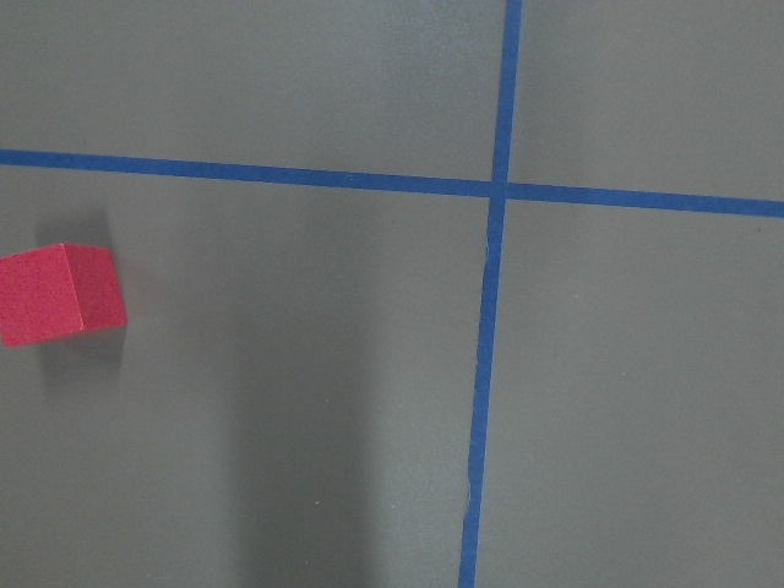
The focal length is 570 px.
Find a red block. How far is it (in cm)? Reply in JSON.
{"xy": [58, 288], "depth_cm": 31.6}
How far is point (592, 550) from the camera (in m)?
0.36
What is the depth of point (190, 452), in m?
0.37
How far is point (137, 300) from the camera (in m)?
0.37
